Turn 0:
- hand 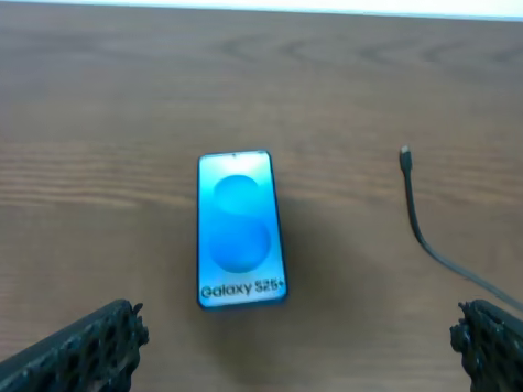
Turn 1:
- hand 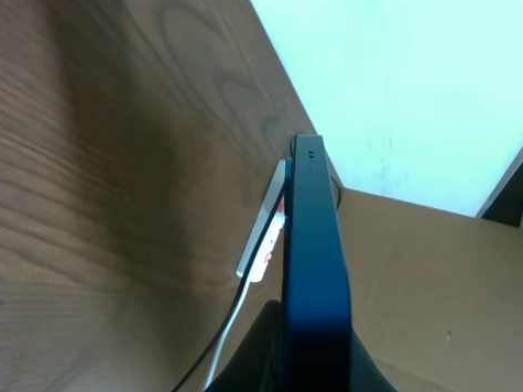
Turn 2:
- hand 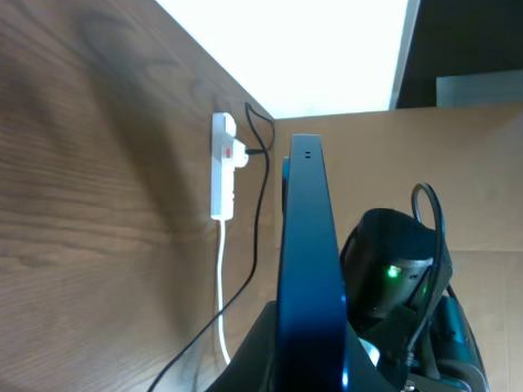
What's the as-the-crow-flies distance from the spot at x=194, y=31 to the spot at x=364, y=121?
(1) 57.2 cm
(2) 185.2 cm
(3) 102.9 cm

1

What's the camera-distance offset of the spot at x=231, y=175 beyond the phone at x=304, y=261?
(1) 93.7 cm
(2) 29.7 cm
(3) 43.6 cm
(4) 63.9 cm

4

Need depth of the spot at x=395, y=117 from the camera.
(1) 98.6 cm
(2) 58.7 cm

1

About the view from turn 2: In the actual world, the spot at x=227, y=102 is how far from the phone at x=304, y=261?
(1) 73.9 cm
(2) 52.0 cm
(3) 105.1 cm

1

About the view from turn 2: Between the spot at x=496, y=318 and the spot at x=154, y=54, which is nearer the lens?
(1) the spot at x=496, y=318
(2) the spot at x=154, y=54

2

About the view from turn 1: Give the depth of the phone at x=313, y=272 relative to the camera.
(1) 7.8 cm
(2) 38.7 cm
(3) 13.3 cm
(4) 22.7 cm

1

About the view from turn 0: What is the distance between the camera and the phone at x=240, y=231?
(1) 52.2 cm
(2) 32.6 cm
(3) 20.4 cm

2

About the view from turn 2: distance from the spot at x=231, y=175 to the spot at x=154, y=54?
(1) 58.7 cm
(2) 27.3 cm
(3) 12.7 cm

2

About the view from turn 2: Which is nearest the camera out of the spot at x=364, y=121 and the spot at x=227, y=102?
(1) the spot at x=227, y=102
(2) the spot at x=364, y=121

1

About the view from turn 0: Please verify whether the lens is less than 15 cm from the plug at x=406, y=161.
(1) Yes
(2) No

2

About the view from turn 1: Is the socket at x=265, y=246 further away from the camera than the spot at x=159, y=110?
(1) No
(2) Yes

2

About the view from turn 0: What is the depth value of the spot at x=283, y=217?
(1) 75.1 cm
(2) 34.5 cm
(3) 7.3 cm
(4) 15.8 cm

2

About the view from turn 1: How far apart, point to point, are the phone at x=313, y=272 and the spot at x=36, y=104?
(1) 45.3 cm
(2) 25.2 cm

2

